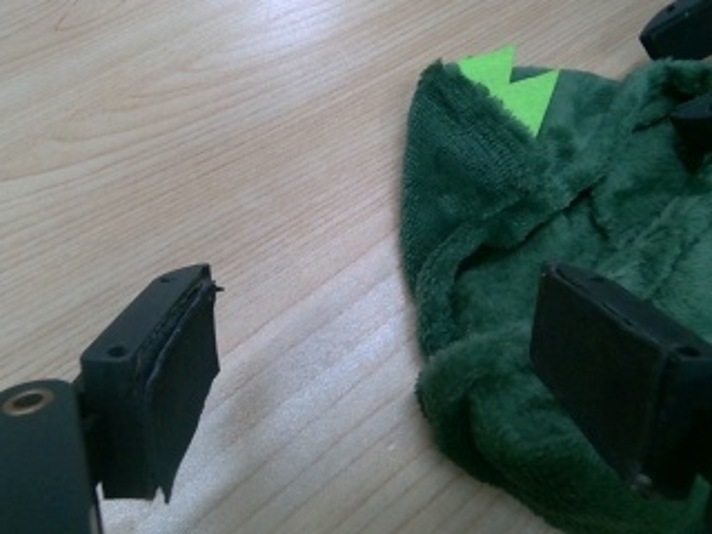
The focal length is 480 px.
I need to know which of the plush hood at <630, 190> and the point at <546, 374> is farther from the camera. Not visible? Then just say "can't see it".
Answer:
The plush hood at <630, 190>
